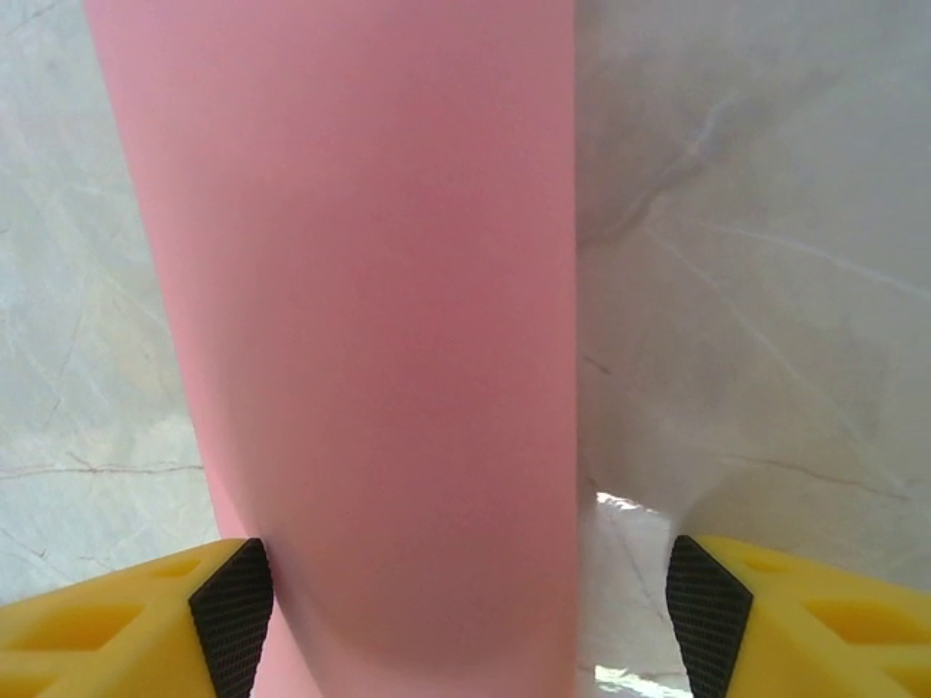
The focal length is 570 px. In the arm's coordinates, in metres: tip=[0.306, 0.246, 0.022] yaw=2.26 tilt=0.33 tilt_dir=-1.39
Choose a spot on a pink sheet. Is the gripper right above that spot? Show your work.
Pink sheet: at (351, 167)
Going straight down, the gripper lands at: (472, 554)
Error right in the image ≈ -0.017 m
Error up in the image ≈ 0.062 m
Image right, in the arm's axes = (cos(yaw), sin(yaw)) = (cos(2.26), sin(2.26)) = (-0.636, 0.772)
Image up, in the arm's axes = (-sin(yaw), cos(yaw)) = (-0.772, -0.636)
Move = error right × image right + error up × image up = -0.017 × (-0.636, 0.772) + 0.062 × (-0.772, -0.636) = (-0.037, -0.053) m
Goal = tip + move = (0.306, 0.246) + (-0.037, -0.053) = (0.269, 0.193) m
Length of the move = √((-0.037)² + (-0.053)²) = 0.065 m
Lined up (within 0.02 m)? 0.065 ≥ 0.02, so no
